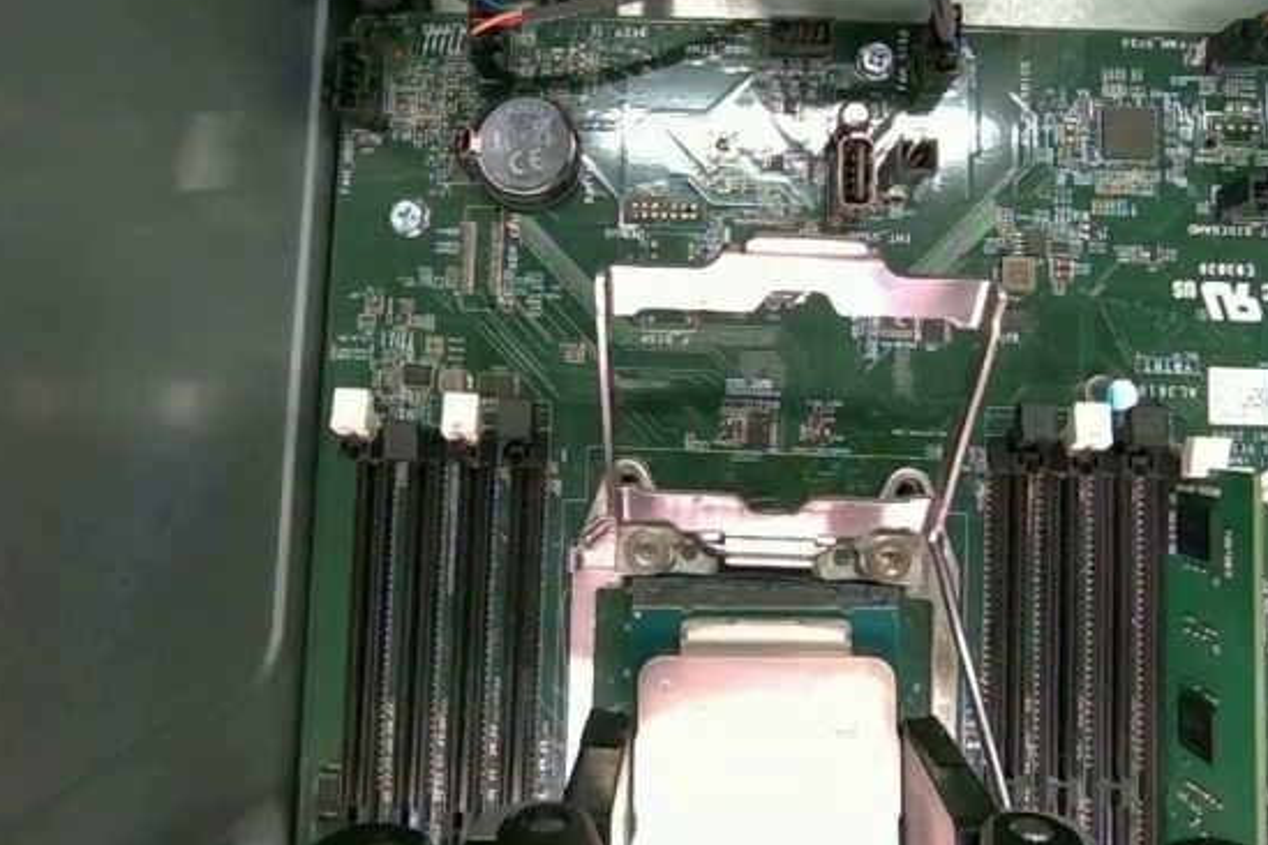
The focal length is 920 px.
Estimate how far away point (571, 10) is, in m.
0.17
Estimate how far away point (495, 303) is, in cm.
18.5
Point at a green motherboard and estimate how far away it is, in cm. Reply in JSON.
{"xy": [1188, 227], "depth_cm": 18.4}
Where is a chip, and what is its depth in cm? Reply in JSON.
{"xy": [1192, 707], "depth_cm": 16.2}
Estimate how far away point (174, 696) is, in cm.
14.3
